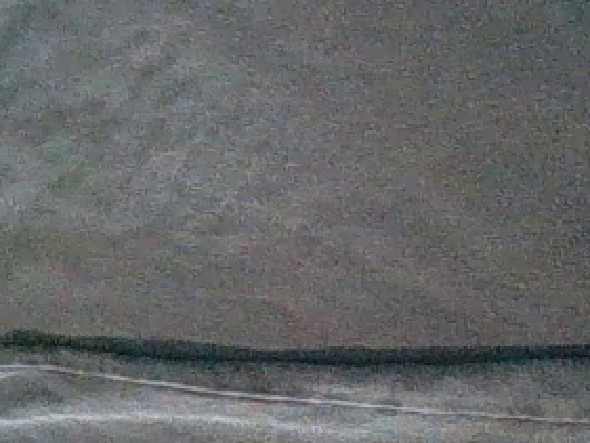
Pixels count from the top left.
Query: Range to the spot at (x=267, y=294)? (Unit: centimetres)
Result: 24.1cm
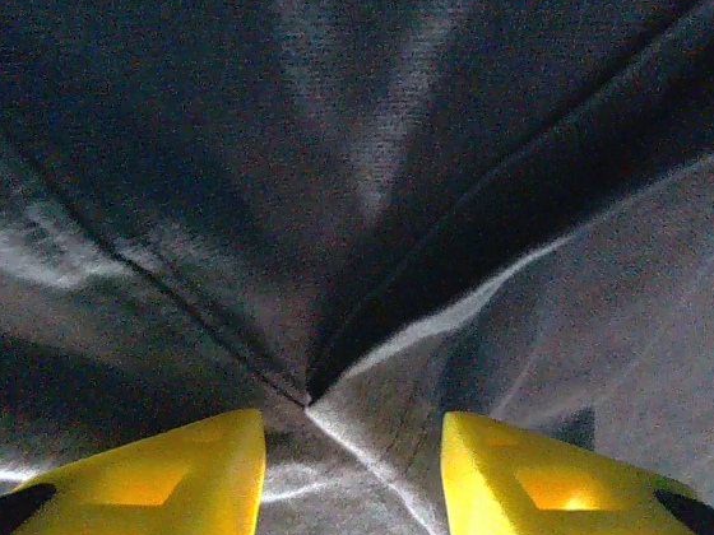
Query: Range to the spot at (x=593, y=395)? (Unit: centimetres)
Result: 14.1cm
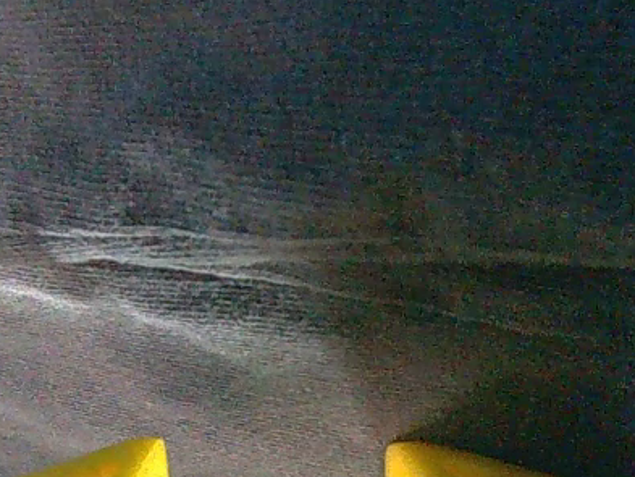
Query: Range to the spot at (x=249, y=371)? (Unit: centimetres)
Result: 9.3cm
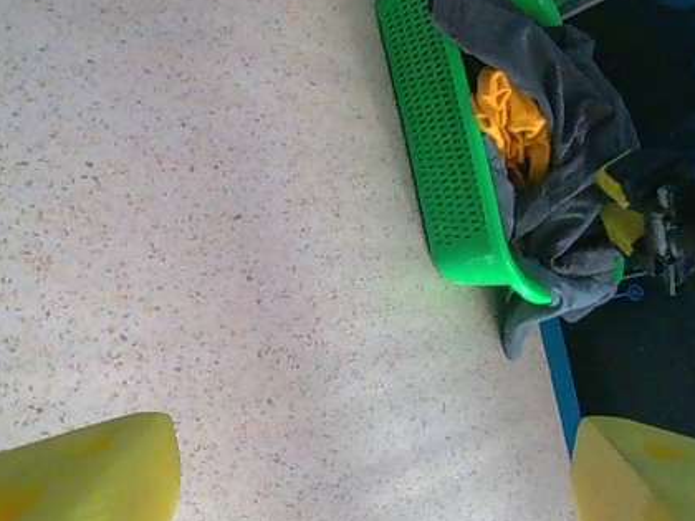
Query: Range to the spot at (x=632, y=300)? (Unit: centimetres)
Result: 72.8cm
